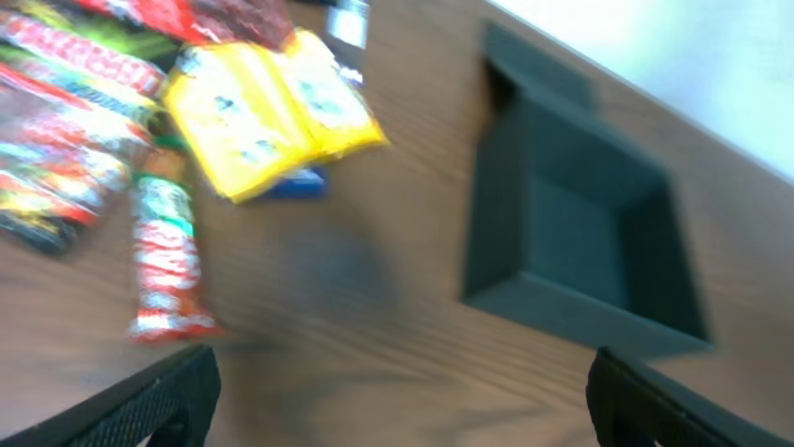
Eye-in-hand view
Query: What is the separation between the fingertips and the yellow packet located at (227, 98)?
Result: approx 231 mm
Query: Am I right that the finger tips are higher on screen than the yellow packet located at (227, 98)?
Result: no
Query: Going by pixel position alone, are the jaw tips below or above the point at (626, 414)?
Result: above
